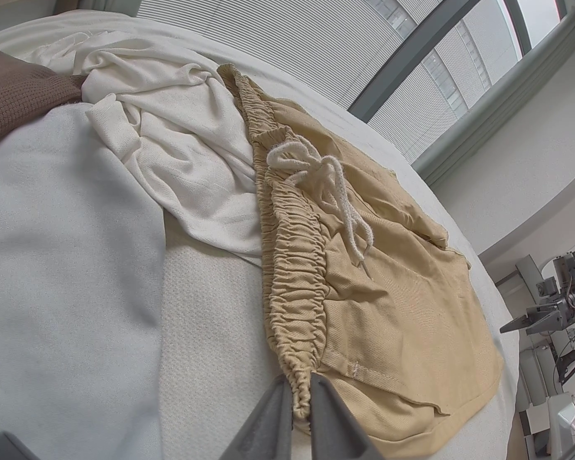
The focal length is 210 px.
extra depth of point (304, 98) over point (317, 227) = 42.8 centimeters
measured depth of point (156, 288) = 8.1 centimeters
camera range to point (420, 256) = 22.7 centimeters
